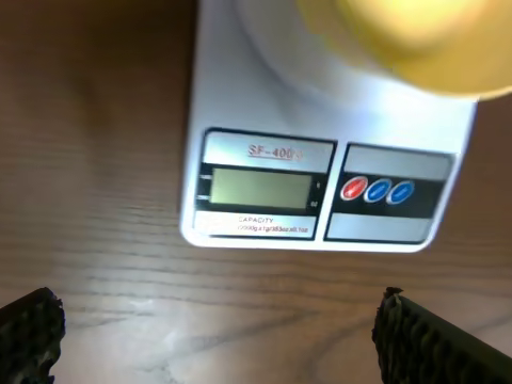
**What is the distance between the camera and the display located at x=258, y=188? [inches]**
The display located at x=258, y=188 sits about 6.8 inches away.

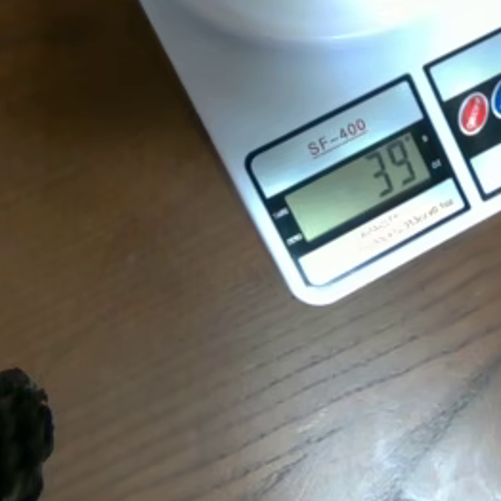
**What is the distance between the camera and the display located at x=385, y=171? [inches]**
The display located at x=385, y=171 sits about 8.9 inches away.

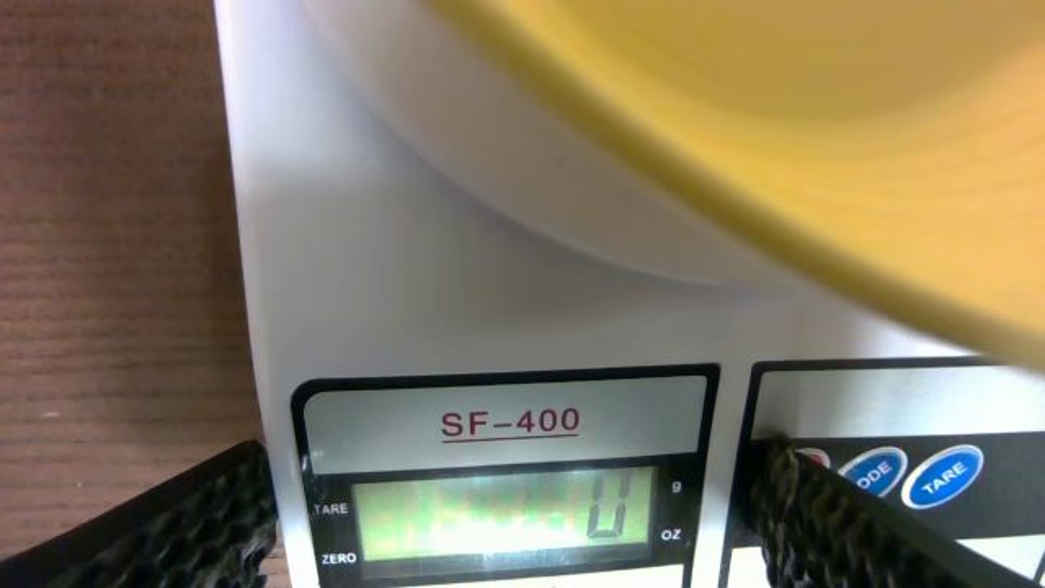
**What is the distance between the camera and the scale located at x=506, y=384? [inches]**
The scale located at x=506, y=384 sits about 3.3 inches away.

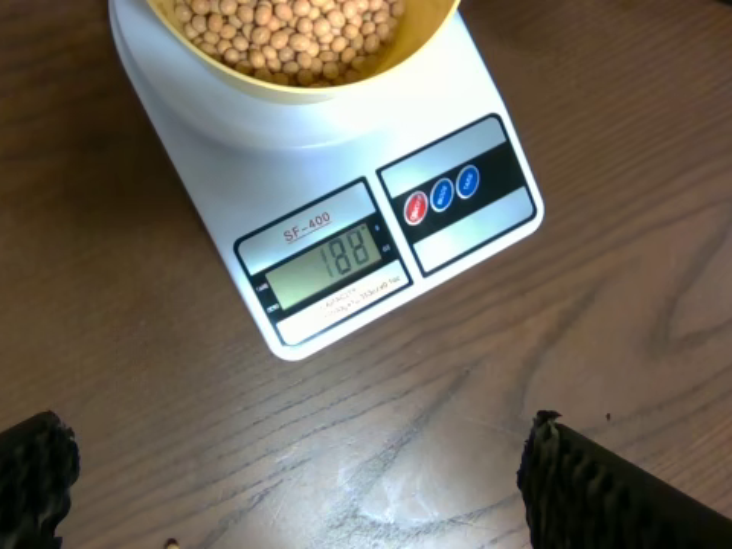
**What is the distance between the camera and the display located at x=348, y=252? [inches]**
The display located at x=348, y=252 sits about 8.9 inches away.

